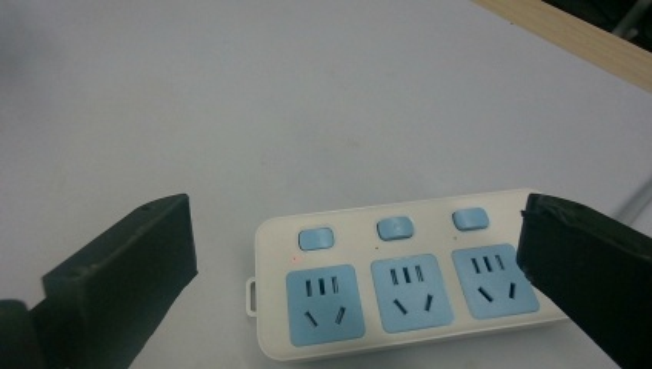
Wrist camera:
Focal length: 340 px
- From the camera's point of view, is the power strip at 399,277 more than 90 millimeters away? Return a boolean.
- true
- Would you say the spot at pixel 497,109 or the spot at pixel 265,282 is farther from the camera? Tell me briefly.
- The spot at pixel 497,109 is further.
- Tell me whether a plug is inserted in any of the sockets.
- No, all the sockets are empty.
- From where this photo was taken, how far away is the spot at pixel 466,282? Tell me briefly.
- 162 millimeters, roughly.
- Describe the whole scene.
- A white power strip with three light blue socket panels and three matching blue switches lies on a plain pale grey surface. Dark gripper fingers reach in from the left and right edges. A light wood-coloured edge crosses the top right corner, with a dark area beyond it.
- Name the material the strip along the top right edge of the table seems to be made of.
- Wood or a wood-like material.
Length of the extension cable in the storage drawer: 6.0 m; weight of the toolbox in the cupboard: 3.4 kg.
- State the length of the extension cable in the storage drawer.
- The extension cable in the storage drawer is 6.0 m long.
